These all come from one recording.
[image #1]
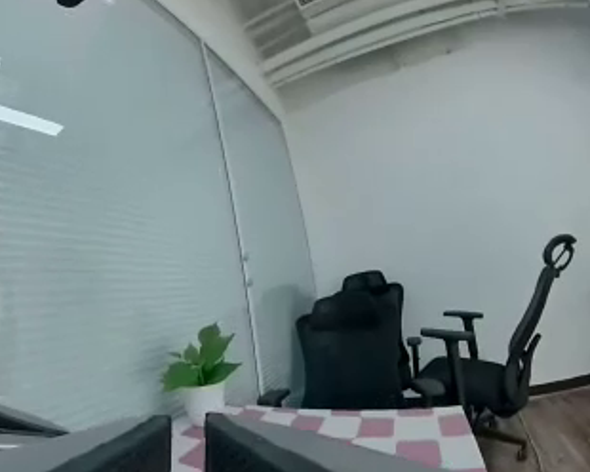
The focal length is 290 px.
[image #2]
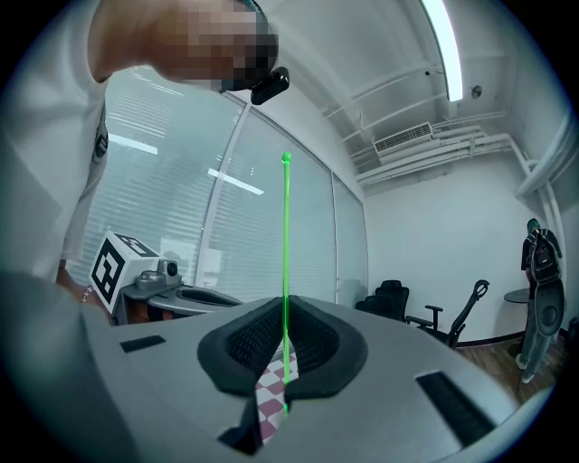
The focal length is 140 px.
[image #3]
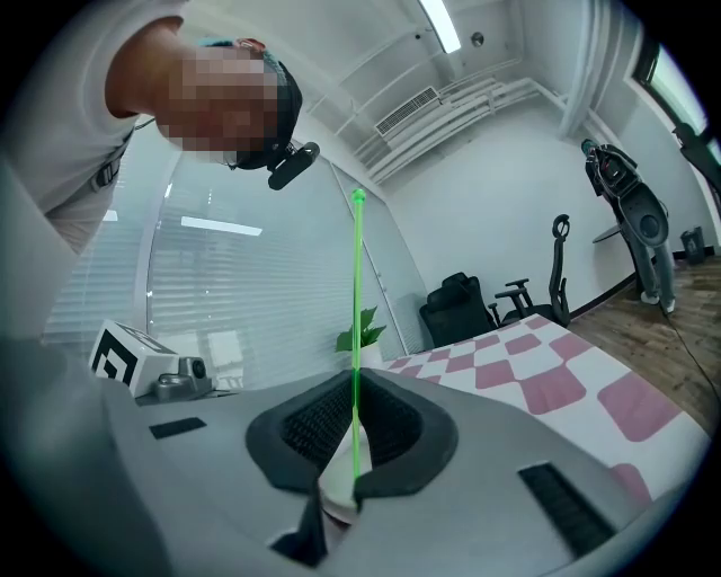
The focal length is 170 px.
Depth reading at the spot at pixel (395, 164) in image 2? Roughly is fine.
Approximately 162 cm.
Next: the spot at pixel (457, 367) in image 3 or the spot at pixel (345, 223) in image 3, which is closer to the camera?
Looks like the spot at pixel (457, 367) in image 3.
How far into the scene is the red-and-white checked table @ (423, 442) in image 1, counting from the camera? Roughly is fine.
The depth is 39 cm.
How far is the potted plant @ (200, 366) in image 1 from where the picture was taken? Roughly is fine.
52 cm from the camera.
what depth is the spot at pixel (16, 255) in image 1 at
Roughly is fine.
Looks like 35 cm.
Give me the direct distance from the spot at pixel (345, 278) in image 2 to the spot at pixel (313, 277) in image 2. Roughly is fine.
Just about 55 cm.
